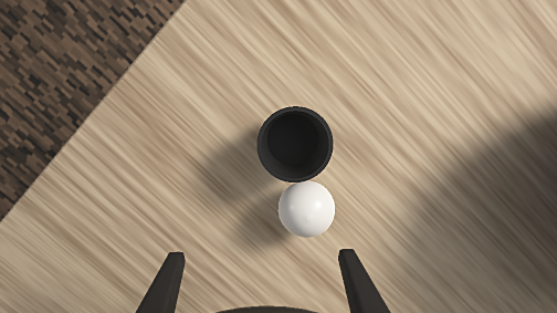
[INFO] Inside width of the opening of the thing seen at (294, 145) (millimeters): 42
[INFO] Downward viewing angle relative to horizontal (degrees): 81
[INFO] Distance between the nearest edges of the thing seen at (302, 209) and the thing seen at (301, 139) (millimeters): 6
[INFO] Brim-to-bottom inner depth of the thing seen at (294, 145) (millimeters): 34
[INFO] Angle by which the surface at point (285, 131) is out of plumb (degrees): 90
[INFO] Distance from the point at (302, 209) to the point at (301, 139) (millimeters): 53
